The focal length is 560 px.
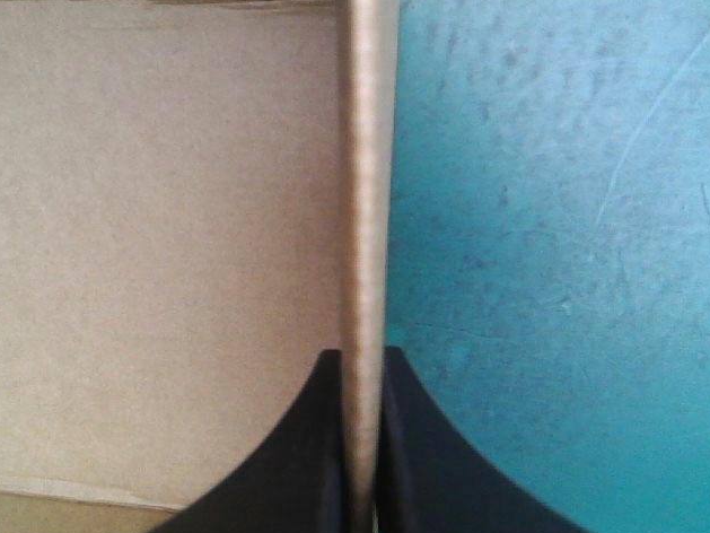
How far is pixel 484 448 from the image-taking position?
0.192 metres

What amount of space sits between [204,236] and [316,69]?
6.2 cm

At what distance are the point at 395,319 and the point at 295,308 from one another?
0.107 ft

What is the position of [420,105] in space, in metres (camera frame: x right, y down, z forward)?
(0.019, -0.047, 0.161)

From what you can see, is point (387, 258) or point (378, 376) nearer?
point (378, 376)

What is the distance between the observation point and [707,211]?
0.158 metres

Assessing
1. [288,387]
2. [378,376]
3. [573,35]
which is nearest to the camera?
[378,376]

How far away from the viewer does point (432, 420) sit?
0.090 m

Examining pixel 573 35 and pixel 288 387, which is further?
pixel 288 387

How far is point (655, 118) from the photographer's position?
15.3cm

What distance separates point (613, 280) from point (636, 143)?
0.132ft

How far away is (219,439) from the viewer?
0.193 meters

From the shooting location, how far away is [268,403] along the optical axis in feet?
0.615

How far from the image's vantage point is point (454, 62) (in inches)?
6.13

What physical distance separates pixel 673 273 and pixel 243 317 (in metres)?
0.131

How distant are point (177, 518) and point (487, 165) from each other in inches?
5.09

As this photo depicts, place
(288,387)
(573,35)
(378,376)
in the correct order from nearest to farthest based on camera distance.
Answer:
(378,376), (573,35), (288,387)

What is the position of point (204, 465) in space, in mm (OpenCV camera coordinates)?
(-52, 69, 197)

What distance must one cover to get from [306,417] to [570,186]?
0.110m

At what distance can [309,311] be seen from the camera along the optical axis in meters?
0.177

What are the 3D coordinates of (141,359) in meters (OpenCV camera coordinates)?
(-0.072, 0.031, 0.189)

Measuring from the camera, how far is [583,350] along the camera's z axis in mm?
176
